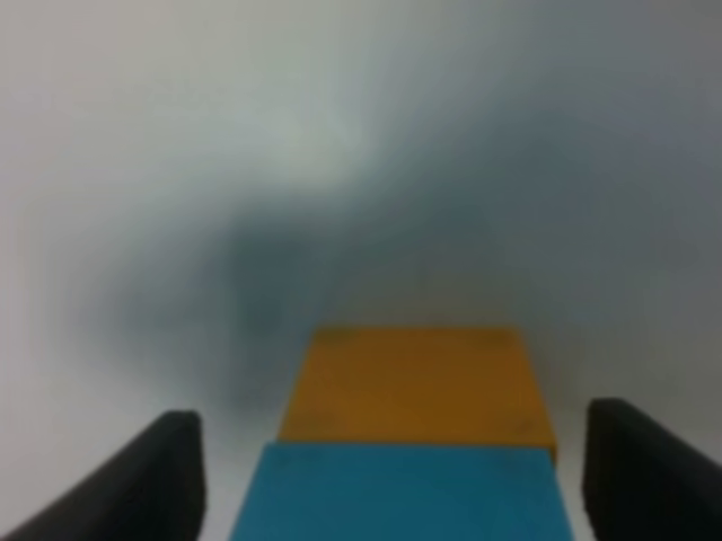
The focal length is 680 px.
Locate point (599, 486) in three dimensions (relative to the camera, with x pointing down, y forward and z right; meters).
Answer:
(0.034, 0.111, 0.039)

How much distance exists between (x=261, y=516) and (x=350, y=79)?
0.235ft

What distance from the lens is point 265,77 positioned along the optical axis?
11.7 centimetres

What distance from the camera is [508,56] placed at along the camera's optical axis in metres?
0.112

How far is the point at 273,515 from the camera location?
0.269ft

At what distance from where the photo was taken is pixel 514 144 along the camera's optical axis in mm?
115

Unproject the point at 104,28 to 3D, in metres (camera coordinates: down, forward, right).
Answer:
(-0.042, 0.116, -0.043)

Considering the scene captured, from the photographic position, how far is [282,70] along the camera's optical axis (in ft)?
0.381

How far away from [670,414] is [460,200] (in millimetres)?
56

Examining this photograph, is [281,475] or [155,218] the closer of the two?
[281,475]

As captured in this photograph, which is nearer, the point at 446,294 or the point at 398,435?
the point at 398,435

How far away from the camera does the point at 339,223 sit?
124 mm

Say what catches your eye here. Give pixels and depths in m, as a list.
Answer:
- blue cube (401,493): 0.085 m
- orange cube (416,383): 0.108 m

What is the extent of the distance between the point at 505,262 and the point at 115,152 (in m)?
0.072

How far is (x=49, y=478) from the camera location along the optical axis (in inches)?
5.59

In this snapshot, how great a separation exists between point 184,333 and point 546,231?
0.231ft

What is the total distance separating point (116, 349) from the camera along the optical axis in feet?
0.437
